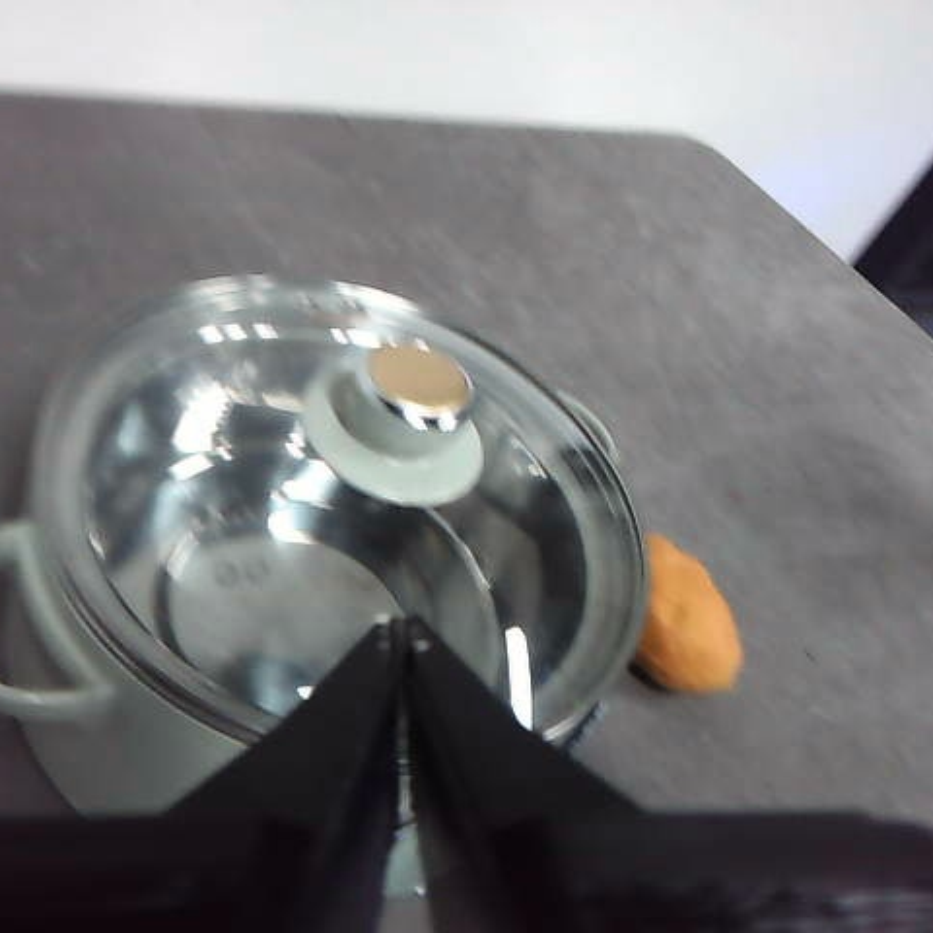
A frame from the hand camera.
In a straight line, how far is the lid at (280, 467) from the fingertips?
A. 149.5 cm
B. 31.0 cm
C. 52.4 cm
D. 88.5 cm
B. 31.0 cm
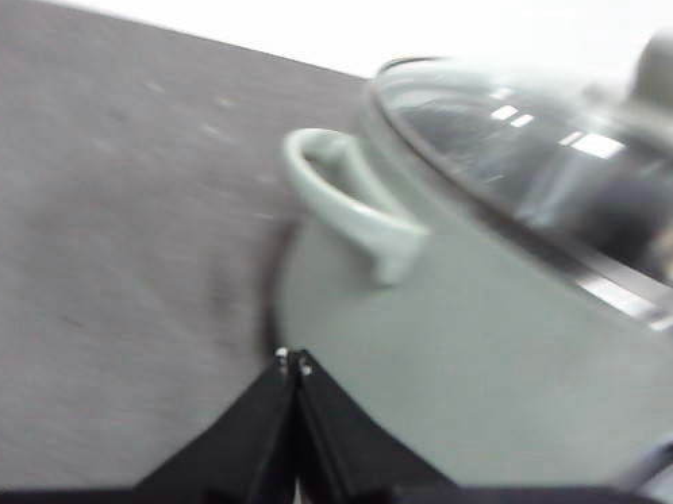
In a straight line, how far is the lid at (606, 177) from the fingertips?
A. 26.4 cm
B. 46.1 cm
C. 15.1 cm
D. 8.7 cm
A. 26.4 cm
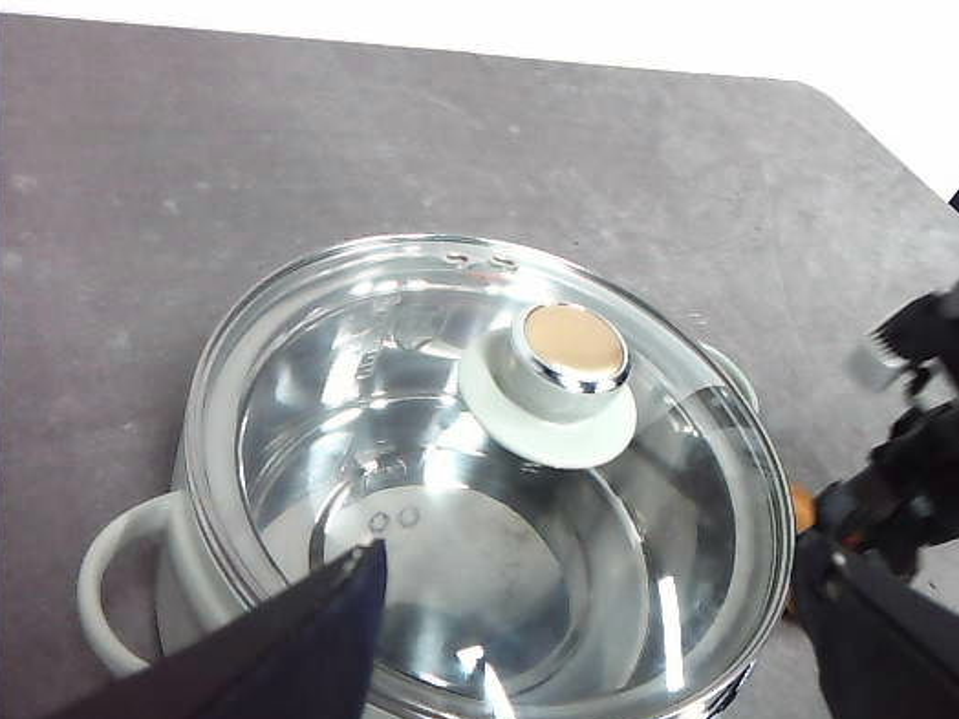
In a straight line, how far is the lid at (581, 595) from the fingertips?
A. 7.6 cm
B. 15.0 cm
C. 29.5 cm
C. 29.5 cm
